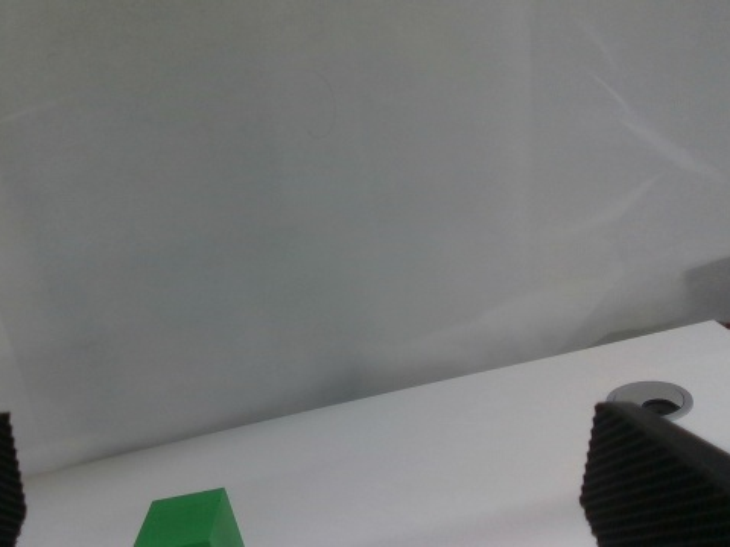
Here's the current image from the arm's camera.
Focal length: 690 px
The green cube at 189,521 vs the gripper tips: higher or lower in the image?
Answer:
The green cube at 189,521 is lower in the image.
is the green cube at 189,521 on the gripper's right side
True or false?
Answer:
False.
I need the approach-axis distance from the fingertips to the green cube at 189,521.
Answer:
Estimated 9.3 in.
